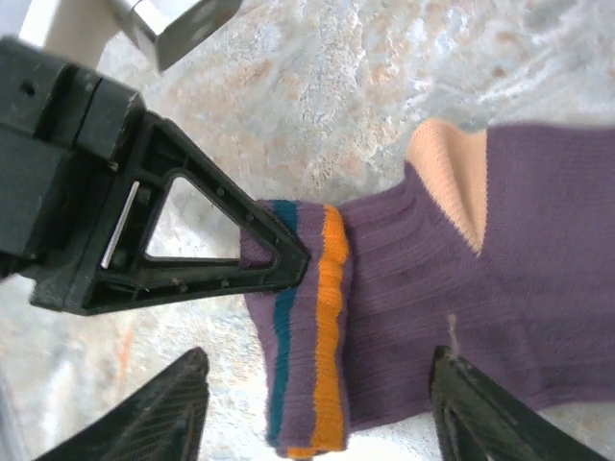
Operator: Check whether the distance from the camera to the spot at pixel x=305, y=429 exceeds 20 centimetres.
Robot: No
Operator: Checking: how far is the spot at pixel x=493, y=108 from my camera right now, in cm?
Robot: About 15.3 centimetres
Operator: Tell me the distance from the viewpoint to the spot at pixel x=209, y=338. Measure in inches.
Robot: About 7.5 inches
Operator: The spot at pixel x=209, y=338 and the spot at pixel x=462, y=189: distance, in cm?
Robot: About 13.9 centimetres
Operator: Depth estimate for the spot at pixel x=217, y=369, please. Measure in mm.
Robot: About 183 millimetres
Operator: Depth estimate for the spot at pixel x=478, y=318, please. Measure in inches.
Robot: About 5.0 inches
